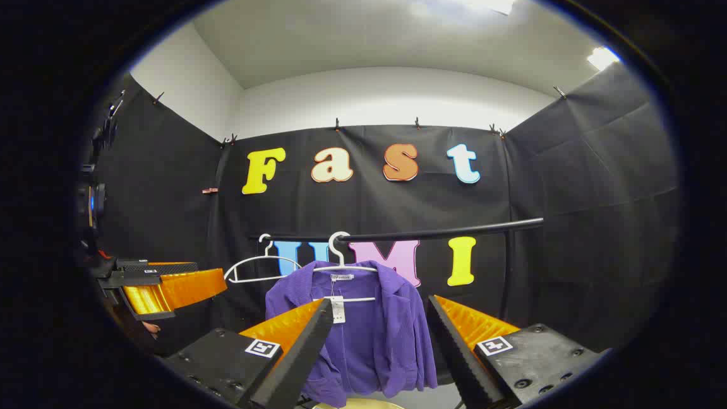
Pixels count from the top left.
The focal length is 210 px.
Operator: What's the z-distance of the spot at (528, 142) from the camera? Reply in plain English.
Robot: It's 0.94 m away.
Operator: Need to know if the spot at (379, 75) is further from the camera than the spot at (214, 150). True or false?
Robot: true
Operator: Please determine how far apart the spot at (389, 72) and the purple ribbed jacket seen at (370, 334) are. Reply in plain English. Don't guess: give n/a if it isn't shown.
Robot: Around 2.39 m, point to point.
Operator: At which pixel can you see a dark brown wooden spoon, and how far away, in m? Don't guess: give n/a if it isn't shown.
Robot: n/a
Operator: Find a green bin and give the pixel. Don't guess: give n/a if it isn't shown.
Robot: n/a
